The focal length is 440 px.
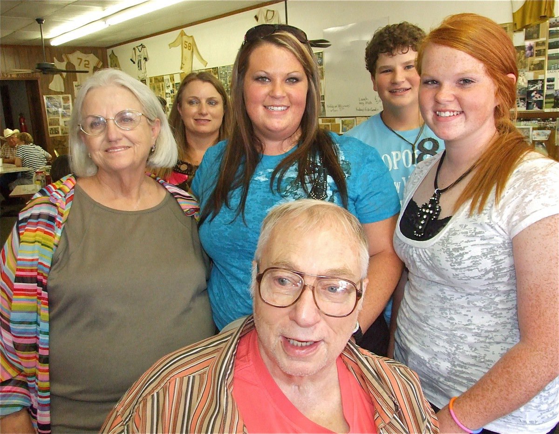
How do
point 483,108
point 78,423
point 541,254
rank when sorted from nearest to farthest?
point 541,254 → point 483,108 → point 78,423

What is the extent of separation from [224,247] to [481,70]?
1026 millimetres

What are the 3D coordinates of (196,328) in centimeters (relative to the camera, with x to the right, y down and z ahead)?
(-32, 43, 169)

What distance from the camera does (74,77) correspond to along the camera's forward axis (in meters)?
11.7

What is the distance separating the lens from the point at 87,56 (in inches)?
445

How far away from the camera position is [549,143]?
13.3 feet

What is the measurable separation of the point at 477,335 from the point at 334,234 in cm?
55

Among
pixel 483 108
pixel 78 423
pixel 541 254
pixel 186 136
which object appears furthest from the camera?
pixel 186 136

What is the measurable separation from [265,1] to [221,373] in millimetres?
6953

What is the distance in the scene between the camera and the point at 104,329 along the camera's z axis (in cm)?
154

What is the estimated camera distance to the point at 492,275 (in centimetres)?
122

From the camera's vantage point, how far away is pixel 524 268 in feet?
3.68

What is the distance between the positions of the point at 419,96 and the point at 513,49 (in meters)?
0.29

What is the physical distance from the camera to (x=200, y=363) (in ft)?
3.83

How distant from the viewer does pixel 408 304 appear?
4.96 feet

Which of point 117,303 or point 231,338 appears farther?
point 117,303

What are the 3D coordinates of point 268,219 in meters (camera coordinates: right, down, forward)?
(-0.03, 0.01, 1.26)

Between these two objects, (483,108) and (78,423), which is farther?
(78,423)

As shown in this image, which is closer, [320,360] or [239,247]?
[320,360]

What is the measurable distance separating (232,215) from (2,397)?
98cm

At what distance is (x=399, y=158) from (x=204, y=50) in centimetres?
699

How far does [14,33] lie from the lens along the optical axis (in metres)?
9.11

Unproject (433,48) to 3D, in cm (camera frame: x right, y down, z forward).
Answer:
(48, -52, 137)
